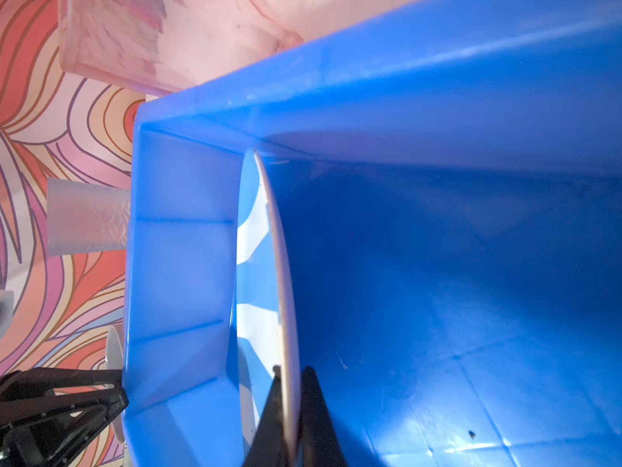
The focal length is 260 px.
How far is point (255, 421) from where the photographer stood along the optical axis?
0.145 m

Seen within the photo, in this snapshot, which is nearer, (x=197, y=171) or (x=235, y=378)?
(x=197, y=171)

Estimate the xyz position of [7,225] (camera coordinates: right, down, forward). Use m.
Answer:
(-0.519, -0.014, 0.415)

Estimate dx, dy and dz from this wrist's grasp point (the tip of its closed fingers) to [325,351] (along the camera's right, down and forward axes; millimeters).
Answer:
(17, 27, 90)

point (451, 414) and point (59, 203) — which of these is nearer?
point (451, 414)

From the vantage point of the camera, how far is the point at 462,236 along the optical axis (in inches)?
5.03

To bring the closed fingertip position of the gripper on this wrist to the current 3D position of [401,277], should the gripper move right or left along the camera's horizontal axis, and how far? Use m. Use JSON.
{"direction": "right", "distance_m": 0.056}

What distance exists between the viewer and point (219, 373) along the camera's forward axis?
0.845ft

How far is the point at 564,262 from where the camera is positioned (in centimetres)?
10.5

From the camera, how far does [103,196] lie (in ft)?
0.982

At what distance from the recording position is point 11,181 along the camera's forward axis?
410mm

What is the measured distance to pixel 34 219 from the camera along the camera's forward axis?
0.438 m

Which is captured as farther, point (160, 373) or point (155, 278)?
point (160, 373)

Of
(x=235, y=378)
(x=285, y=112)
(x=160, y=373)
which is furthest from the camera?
(x=235, y=378)

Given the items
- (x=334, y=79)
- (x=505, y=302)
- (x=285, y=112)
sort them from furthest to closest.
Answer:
(x=505, y=302) → (x=285, y=112) → (x=334, y=79)

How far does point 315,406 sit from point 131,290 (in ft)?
0.594

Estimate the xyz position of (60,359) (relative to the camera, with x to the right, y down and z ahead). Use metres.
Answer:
(-0.504, 0.237, 0.496)

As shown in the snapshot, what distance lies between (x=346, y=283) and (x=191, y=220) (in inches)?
5.19

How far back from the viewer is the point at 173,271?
20.8 cm

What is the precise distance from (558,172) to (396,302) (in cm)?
8.7

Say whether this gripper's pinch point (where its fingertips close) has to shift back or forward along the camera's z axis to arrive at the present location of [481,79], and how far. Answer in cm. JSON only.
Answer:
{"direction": "back", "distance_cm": 4.2}

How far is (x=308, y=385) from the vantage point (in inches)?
3.21

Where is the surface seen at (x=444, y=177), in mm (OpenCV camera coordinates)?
(65, -26, 133)

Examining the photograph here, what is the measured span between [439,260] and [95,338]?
68.8 centimetres

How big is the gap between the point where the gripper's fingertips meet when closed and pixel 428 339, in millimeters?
80

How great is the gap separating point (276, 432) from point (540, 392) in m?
0.110

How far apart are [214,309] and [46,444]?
0.140m
